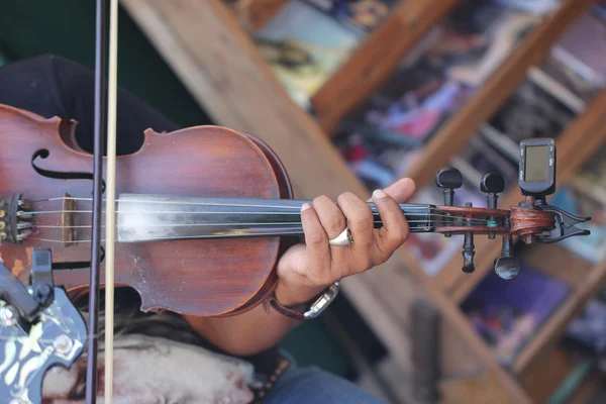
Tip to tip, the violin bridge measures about 5cm.
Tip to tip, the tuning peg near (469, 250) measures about 6cm.
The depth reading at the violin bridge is 96cm.
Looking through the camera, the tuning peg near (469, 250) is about 90cm away.
